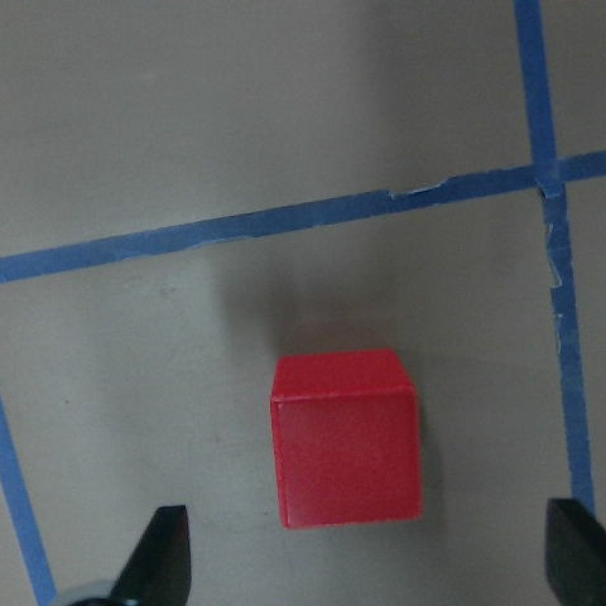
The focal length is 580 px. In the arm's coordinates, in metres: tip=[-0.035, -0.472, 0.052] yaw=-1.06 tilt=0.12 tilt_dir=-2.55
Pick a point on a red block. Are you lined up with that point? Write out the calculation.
Red block: at (344, 409)
Going straight down, the gripper lands at: (361, 506)
Offset right in the image ≈ -0.006 m
Offset up in the image ≈ 0.028 m
Image right, in the arm's axes = (cos(yaw), sin(yaw)) = (cos(-1.06), sin(-1.06)) = (0.489, -0.872)
Image up, in the arm's axes = (-sin(yaw), cos(yaw)) = (0.872, 0.489)
Move = offset right × image right + offset up × image up = -0.006 × (0.489, -0.872) + 0.028 × (0.872, 0.489) = (0.021, 0.019) m
Goal = tip + move = (-0.035, -0.472) + (0.021, 0.019) = (-0.014, -0.453) m
Distance to move = √(0.021² + 0.019²) = 0.028 m
Lined up (within 0.02 m)? 0.028 ≥ 0.02, so no
